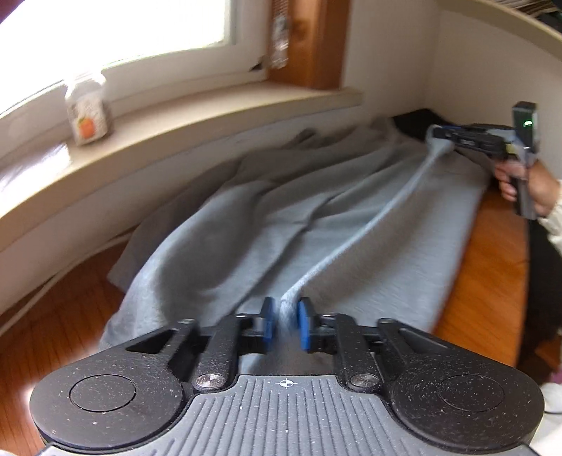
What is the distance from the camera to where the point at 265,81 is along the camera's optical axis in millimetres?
397

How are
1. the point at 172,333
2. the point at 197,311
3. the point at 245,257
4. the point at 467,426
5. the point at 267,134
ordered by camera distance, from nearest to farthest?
the point at 467,426 → the point at 172,333 → the point at 197,311 → the point at 245,257 → the point at 267,134

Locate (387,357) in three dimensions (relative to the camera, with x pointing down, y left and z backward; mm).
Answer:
(37, -32, -75)

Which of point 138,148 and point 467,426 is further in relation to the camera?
point 138,148

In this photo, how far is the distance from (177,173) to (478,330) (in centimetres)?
37.2

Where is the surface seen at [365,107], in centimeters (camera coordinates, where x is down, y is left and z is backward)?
(-29.5, -16.7, -50.8)

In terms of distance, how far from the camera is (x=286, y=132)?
384mm

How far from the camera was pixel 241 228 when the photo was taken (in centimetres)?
24.8

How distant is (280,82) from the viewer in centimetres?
39.2

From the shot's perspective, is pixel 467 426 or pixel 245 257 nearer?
pixel 467 426

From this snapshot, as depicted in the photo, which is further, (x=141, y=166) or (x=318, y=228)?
(x=318, y=228)

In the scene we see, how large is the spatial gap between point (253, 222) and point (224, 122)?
0.370 ft

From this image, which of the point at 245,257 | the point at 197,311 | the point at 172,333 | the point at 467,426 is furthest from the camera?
the point at 245,257

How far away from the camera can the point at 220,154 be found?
32.0cm

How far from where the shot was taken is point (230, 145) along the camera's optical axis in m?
0.33

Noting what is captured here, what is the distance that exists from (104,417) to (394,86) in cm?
74.7

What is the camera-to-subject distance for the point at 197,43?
0.30 metres

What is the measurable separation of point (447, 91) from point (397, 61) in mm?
343

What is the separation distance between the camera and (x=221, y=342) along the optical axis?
0.261ft

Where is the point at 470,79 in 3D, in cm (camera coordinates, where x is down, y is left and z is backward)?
(-54.5, -60.9, -59.4)

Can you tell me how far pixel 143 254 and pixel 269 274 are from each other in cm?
12.2

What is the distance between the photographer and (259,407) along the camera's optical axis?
51mm

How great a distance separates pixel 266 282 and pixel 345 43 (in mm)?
392
